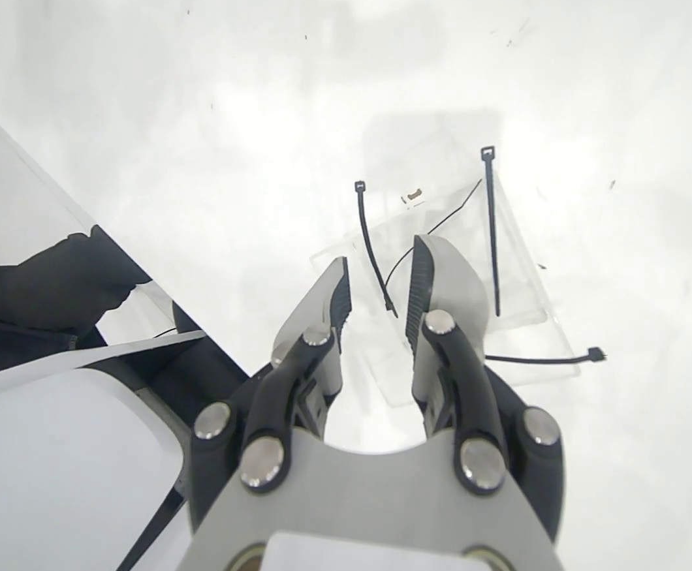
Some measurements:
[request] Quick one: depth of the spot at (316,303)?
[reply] 4.0 in.
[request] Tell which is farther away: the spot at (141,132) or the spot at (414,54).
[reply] The spot at (141,132).
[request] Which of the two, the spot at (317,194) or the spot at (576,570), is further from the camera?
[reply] The spot at (576,570).
